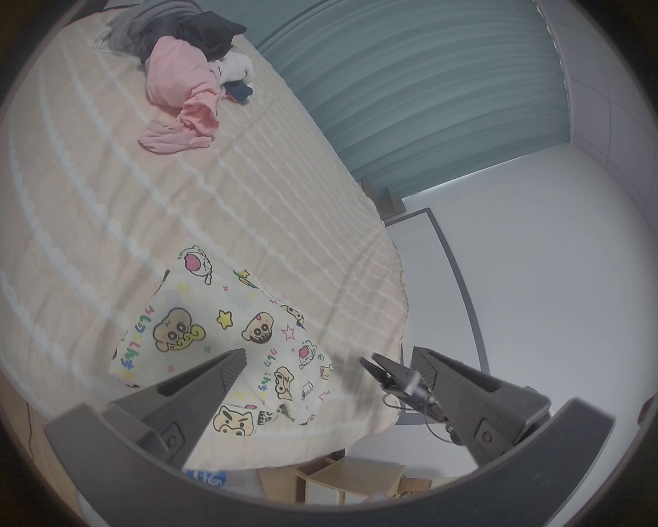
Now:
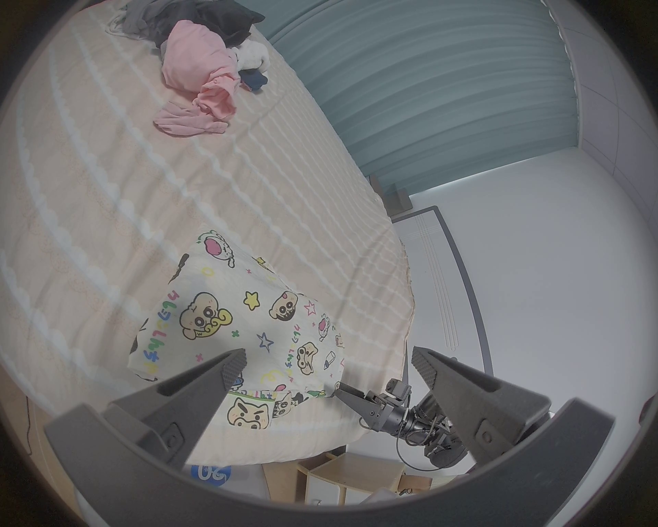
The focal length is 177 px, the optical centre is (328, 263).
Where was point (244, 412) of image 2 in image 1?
[229, 419]
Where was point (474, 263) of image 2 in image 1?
[468, 264]
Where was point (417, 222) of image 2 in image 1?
[410, 225]
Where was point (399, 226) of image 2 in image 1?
[392, 229]
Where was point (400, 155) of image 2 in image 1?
[392, 158]
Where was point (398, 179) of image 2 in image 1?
[391, 183]
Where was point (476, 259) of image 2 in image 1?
[470, 260]
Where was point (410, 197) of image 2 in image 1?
[403, 200]
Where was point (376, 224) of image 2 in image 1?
[368, 228]
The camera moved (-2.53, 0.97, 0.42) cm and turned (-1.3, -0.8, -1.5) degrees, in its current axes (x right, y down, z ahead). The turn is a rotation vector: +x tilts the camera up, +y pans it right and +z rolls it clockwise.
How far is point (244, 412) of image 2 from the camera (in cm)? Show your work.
In image 1: (229, 419)
Lens distortion: too large to triangulate
Depth ≈ 16.3 cm
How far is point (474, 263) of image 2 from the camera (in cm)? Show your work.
In image 1: (468, 264)
Lens distortion: too large to triangulate
Depth ≈ 92.0 cm
